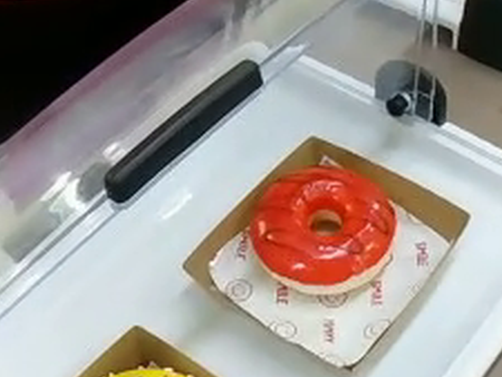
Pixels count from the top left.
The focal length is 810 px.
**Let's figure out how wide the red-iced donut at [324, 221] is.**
9.2cm

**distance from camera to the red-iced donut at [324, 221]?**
53.4cm

